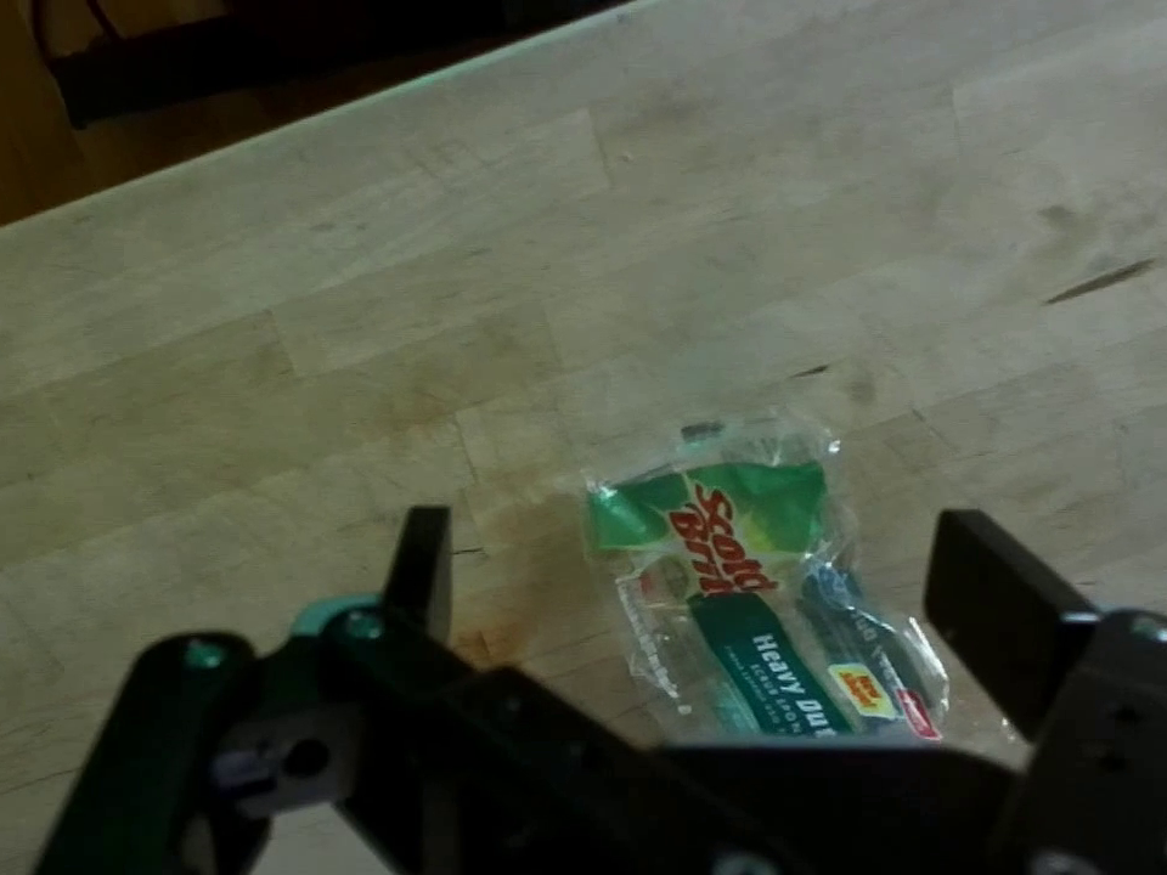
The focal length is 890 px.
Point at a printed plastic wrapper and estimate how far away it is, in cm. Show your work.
Location: (768, 658)
Edges: (631, 666), (856, 562)
Span in pixels = sqrt((856 - 631)^2 + (666 - 562)^2) = 248 px
Physical span: about 7.6 cm
Distance from the camera = focal length * physical span / span in pixels = 890 * 7.6 / 248 = 27.3 cm
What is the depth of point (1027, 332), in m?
0.263
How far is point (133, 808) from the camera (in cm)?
8.4
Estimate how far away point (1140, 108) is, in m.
0.249
